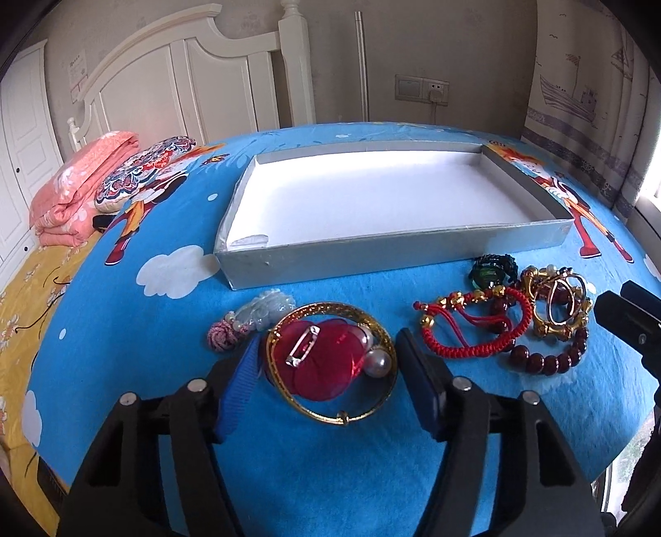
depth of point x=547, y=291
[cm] 12.8 cm.
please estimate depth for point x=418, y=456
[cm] 8.5 cm.
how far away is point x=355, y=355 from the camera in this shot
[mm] 102 mm.
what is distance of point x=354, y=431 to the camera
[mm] 97 mm.
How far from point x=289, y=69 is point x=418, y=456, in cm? 87.0 cm.
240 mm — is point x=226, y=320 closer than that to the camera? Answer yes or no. Yes.
